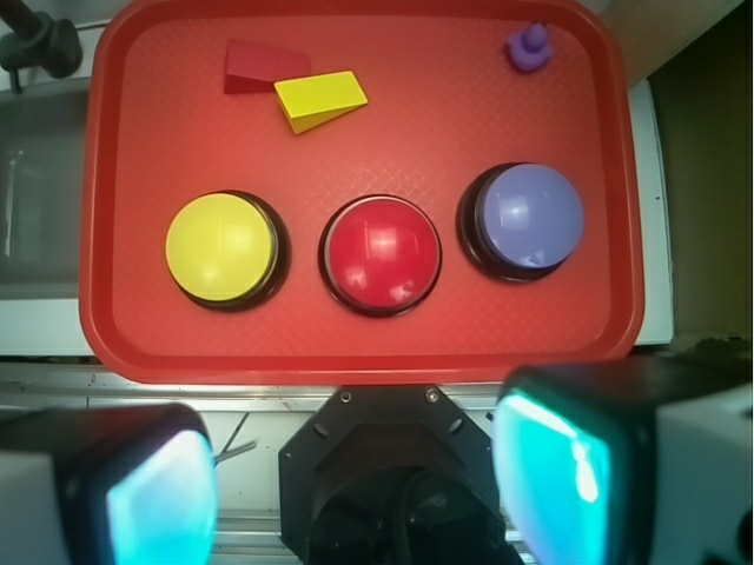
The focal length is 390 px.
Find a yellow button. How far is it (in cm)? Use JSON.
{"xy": [223, 248], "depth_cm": 25.3}
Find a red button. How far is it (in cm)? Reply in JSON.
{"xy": [382, 256], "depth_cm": 25.7}
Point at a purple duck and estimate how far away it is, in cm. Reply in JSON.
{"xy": [530, 46], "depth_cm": 28.2}
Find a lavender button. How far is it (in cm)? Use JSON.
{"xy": [523, 218], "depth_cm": 25.9}
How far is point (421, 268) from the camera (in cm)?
26.3
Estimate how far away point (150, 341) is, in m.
0.284
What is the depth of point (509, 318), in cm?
29.0
